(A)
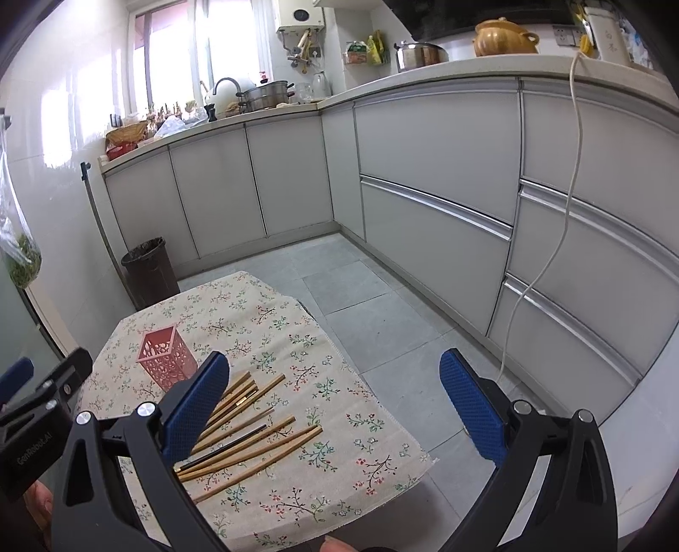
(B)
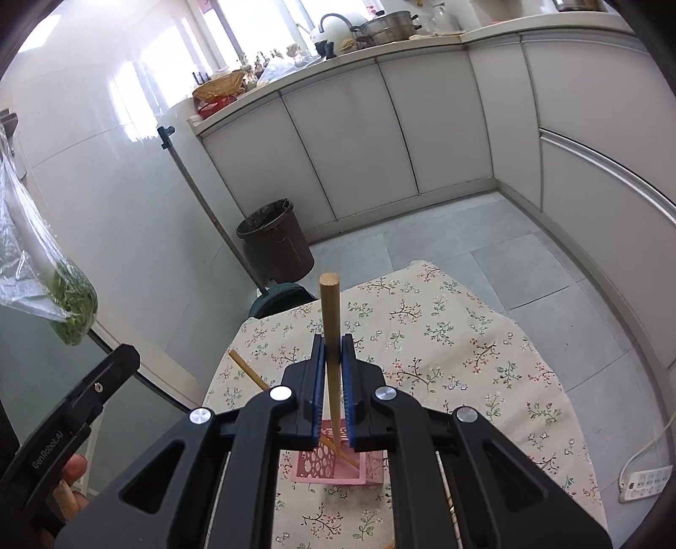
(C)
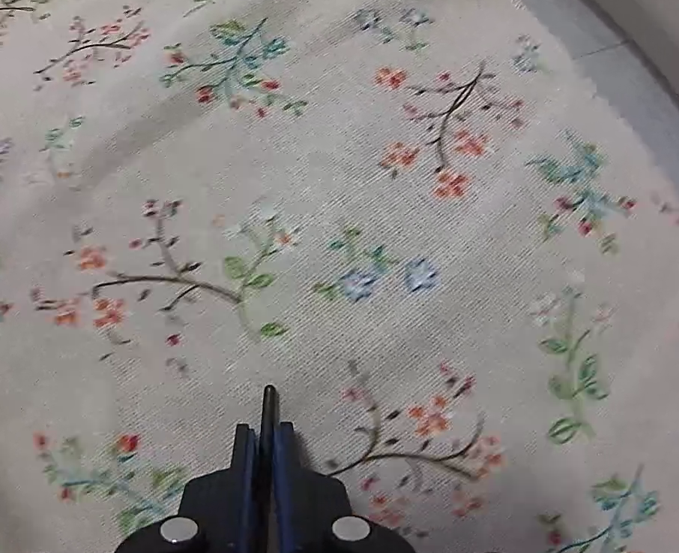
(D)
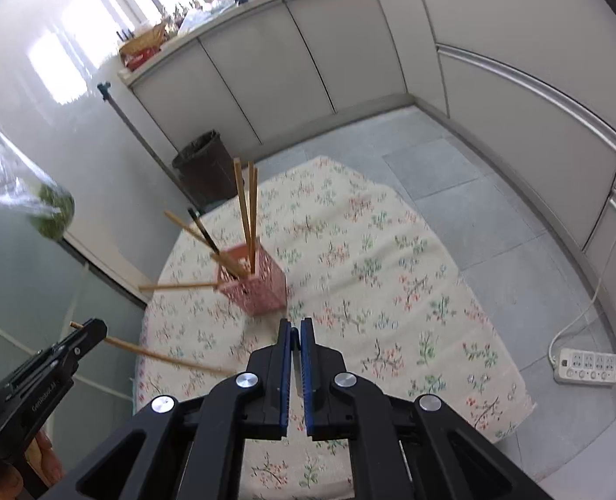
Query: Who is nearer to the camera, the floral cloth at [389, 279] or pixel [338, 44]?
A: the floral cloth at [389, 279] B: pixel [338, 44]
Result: A
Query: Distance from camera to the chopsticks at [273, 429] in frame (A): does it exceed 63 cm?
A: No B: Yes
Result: A
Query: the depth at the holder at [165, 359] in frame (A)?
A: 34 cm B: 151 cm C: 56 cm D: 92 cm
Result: A
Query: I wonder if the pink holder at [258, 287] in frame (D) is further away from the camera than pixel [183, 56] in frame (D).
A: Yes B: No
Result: B
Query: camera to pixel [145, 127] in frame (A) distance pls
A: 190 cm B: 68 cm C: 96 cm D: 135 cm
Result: C
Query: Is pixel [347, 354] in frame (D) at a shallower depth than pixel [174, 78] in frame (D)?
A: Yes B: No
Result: A
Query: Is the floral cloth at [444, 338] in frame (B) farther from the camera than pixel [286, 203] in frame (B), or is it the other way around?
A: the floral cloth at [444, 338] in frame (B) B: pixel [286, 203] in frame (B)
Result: B
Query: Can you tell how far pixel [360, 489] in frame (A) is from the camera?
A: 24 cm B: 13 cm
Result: A
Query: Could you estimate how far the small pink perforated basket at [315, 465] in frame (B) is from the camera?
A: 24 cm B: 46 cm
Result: A
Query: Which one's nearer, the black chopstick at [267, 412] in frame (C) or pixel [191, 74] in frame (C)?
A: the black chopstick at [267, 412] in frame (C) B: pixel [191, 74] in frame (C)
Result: A
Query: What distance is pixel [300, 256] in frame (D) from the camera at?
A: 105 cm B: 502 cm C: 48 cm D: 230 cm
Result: C
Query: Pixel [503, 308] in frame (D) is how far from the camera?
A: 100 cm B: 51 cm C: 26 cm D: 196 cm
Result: B
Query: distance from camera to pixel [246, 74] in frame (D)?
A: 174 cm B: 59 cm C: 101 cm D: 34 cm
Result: C
